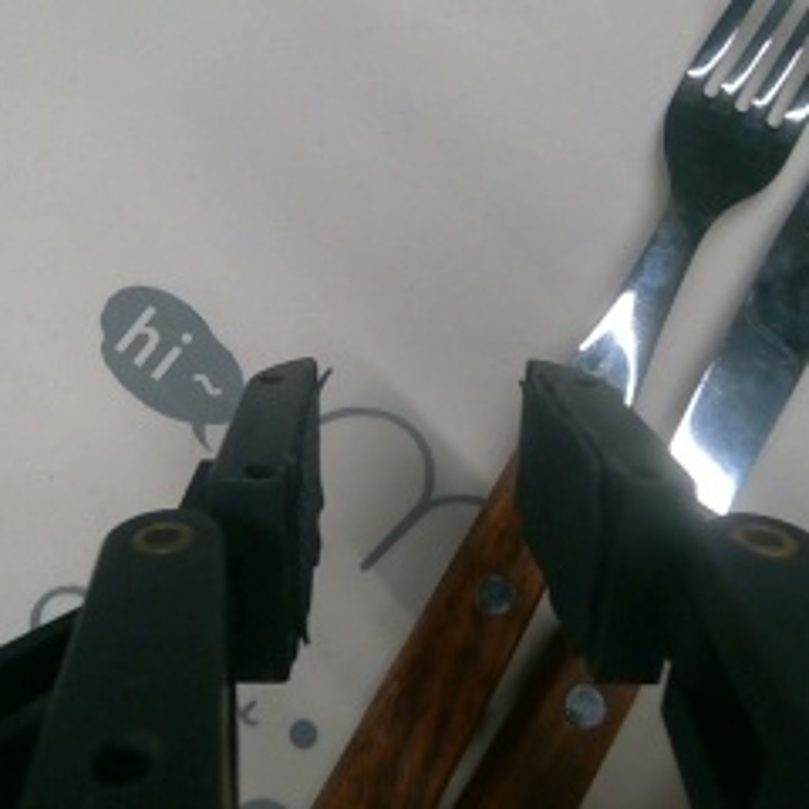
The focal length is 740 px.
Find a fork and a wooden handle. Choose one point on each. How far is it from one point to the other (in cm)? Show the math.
Fork: at (729, 143), depth ~ 13.6 cm
Wooden handle: at (419, 719), depth ~ 10.9 cm
Difference in the image plane ~ 11.3 cm
Depth difference = 13.6 - 10.9 = 2.7 cm
Distance = sqrt(difference in the image plane**2 + depth difference**2) = sqrt(11.3**2 + 2.7**2) = 11.6 cm
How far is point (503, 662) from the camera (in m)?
0.111
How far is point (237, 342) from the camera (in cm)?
13.3
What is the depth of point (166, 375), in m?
0.132
